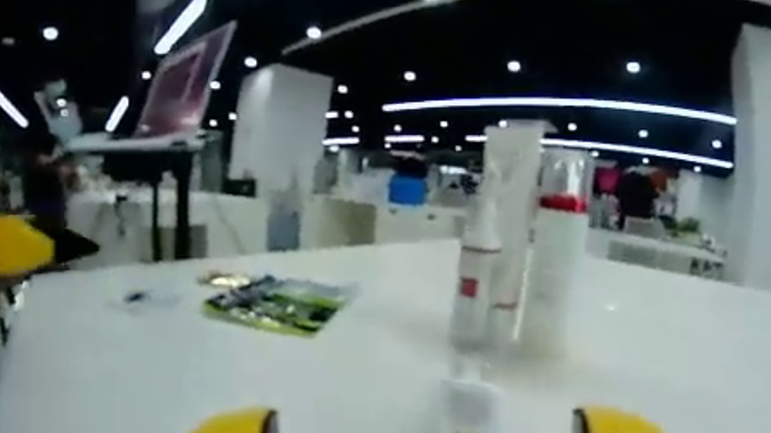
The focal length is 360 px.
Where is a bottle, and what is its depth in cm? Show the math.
Location: (480, 248)
Endpoints: (464, 349), (492, 177)
Apparent size = sqrt((492 - 464)**2 + (349 - 177)**2) = 174 px
Real size ~ 14.2 cm
Depth = focal length * real size / apparent size = 360 * 14.2 / 174 = 29.4 cm
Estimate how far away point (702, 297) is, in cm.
56.9
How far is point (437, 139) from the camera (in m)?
5.085
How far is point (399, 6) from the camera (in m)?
2.896
